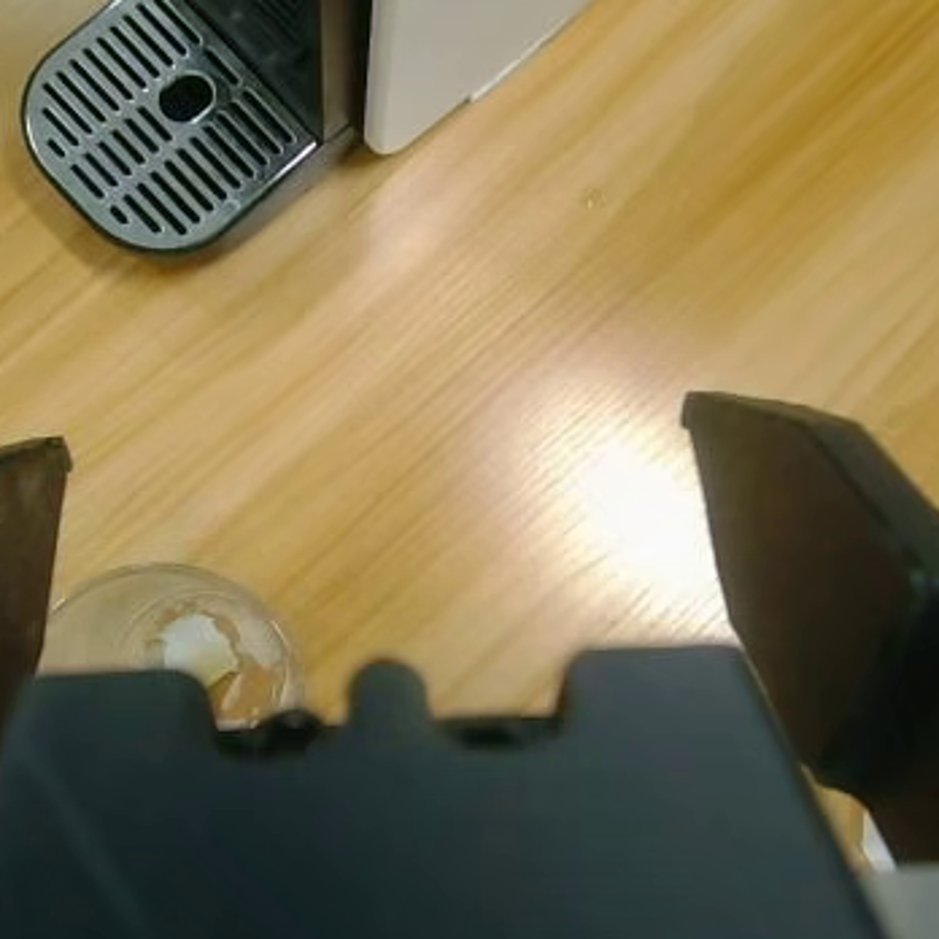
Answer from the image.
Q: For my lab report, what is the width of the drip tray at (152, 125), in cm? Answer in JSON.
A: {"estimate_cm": 8.3}
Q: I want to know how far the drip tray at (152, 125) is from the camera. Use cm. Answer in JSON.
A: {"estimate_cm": 26.8}
